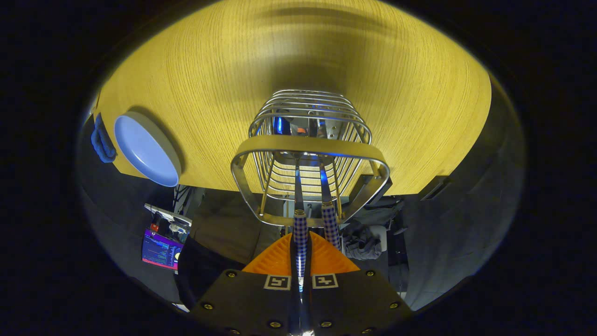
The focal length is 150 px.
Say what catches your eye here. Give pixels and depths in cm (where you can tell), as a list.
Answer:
- round pale blue plate [147, 150]
- checked-handled utensil [300, 233]
- yellow wood-grain table [396, 94]: 12.5 cm
- wire cutlery holder [310, 154]

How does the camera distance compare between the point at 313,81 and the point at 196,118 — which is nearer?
the point at 313,81

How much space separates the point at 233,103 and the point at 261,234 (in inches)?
16.29

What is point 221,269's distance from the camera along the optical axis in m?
0.280

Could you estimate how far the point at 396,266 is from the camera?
0.870 m

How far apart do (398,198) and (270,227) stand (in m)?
0.958

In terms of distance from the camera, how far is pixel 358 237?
99.2 centimetres

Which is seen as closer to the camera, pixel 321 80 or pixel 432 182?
pixel 321 80

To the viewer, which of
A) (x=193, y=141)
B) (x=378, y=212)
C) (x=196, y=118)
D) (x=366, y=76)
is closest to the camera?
(x=366, y=76)

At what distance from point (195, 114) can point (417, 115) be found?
0.956 feet

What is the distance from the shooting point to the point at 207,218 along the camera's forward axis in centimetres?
41.4

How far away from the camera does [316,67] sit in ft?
0.377

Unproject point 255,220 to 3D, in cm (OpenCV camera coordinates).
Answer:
(-14.7, 16.9, 45.1)

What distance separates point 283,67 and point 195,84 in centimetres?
11.0

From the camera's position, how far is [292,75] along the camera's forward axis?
0.124 metres

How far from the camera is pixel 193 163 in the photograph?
0.776 ft

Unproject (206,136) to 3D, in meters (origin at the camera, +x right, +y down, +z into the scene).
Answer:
(-0.139, -0.064, 0.187)

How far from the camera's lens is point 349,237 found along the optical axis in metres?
1.035
